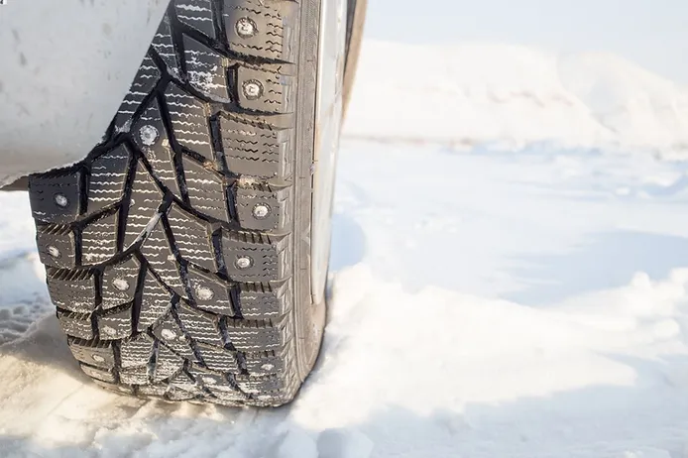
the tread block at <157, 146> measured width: 2.4 cm
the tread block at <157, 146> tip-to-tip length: 7.5 cm
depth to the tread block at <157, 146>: 64.4 cm
